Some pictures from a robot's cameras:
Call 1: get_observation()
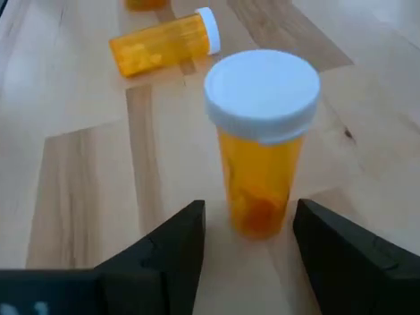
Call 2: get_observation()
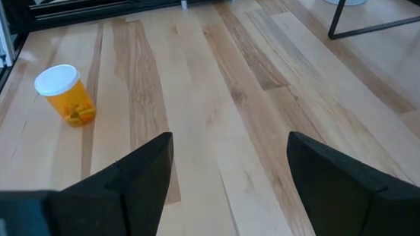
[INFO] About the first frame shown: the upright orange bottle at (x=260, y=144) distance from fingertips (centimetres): 5.3
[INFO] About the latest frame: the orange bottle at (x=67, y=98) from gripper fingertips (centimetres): 23.9
